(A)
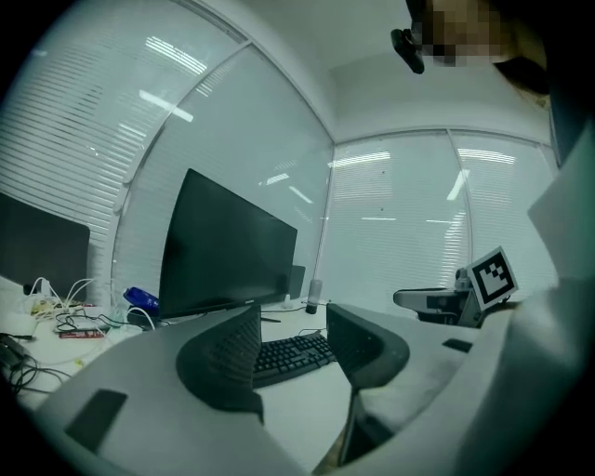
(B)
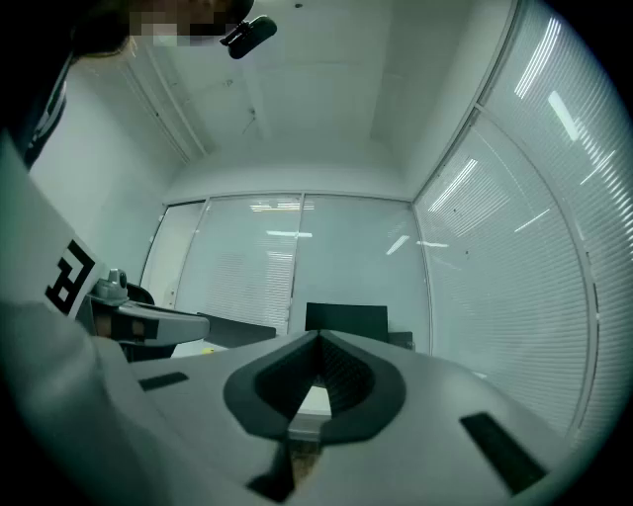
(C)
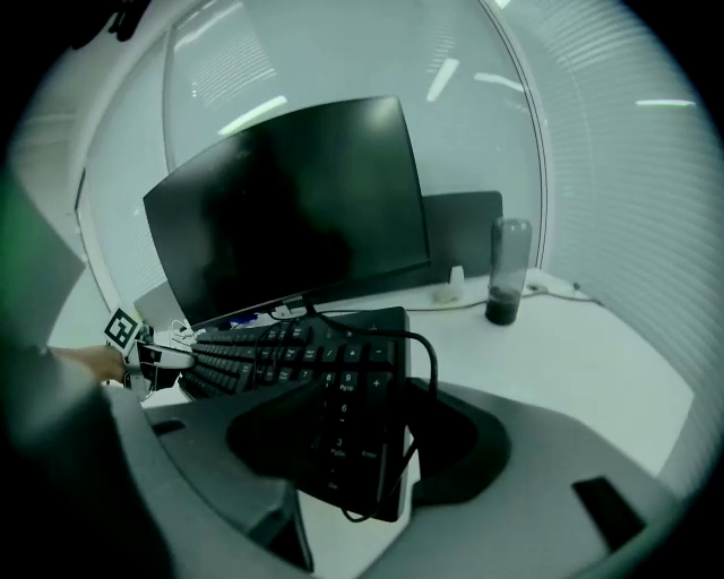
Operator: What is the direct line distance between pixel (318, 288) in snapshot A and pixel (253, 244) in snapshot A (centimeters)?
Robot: 49.0 cm
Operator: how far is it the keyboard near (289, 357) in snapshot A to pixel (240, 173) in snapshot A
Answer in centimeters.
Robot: 76.0 cm
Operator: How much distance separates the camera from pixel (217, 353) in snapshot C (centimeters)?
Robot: 13.1 cm
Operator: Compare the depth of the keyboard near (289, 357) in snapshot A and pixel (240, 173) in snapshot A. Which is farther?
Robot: pixel (240, 173) in snapshot A
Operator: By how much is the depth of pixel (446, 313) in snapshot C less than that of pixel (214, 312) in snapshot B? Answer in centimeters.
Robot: 81.2 cm
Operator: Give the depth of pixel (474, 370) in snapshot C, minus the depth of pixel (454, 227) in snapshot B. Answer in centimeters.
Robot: -70.2 cm
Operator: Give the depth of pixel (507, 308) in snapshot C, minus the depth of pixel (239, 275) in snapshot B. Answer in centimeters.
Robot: -103.3 cm
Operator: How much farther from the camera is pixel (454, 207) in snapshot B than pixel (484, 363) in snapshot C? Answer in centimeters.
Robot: 68.9 cm
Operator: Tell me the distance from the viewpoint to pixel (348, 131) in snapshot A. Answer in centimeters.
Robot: 135.3 cm
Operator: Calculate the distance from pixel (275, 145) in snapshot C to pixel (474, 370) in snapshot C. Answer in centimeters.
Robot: 52.3 cm
